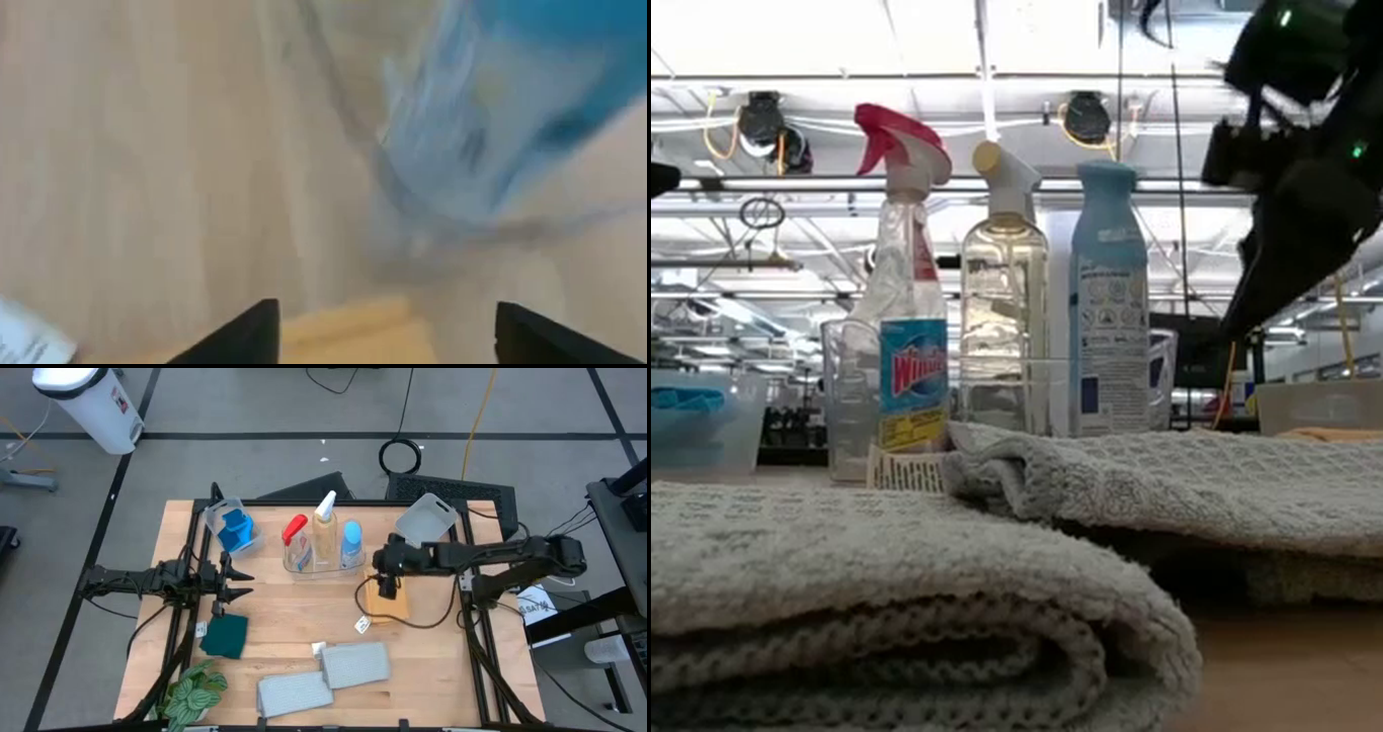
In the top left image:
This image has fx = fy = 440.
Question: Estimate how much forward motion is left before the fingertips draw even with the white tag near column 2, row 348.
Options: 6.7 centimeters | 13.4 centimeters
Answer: 6.7 centimeters

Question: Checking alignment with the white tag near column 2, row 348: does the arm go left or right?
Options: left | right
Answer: left

